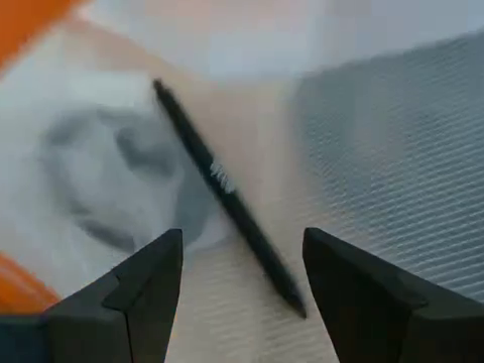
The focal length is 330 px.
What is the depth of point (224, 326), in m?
0.139
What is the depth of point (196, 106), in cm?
20.3
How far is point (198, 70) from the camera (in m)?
0.222
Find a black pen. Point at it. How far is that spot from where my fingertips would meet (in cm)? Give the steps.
Where the fingertips would meet: at (243, 239), depth ≈ 10.9 cm
Black pen: at (211, 169), depth ≈ 17.8 cm
Forward = object depth - fingertip depth = 17.8 - 10.9 = 6.9 cm
Right of the fingertips ≈ -1.1 cm
Down from the fingertips ≈ -2.6 cm
Straight-line distance = sqrt(forward^2 + right^2 + down^2) = sqrt(6.9^2 + (-1.1)^2 + (-2.6)^2) = 7.5 cm
